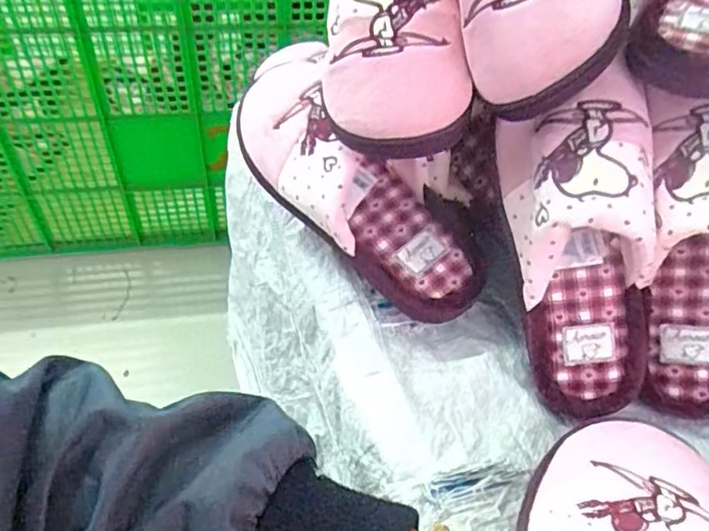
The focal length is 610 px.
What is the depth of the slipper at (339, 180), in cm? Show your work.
Edges: (252, 77), (484, 285)
Actual size across the view ≈ 23.2 cm
Size in the image = √((484 − 252)² + (285 − 77)²) = 312 px
Depth = focal length × actual size ÷ size in the image = 610 × 23.2 ÷ 312 = 45.4 cm
